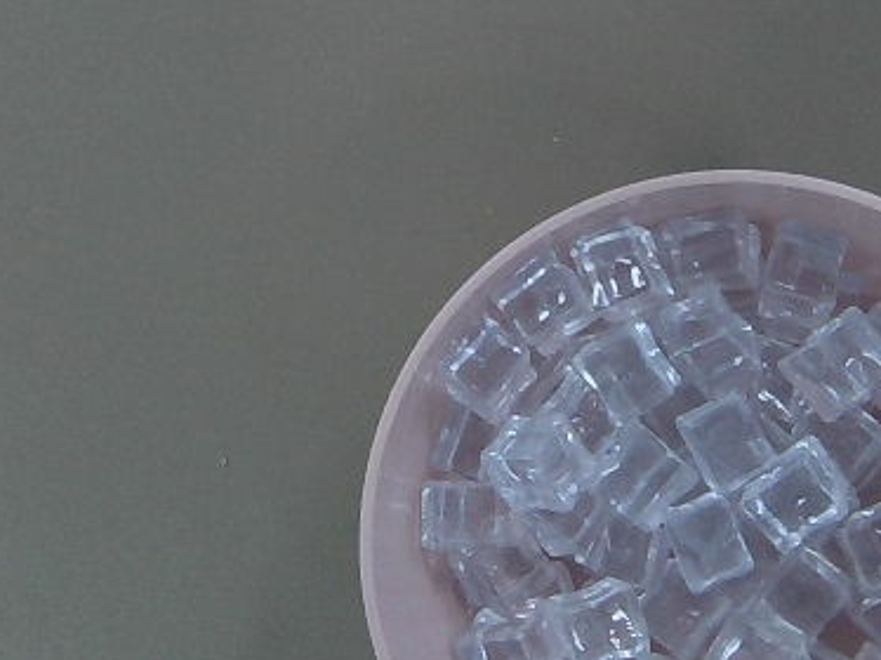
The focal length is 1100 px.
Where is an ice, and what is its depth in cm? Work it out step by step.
Location: (799, 493)
Edge pixels: (758, 526), (838, 467)
Span in pixels = sqrt((838 - 758)^2 + (526 - 467)^2) = 99 px
Physical span ≈ 2.9 cm
Distance = focal length * physical span / span in pixels = 1100 * 2.9 / 99 = 32.2 cm
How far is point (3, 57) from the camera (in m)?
0.414
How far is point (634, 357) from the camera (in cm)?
31.9
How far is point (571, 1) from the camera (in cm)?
39.0
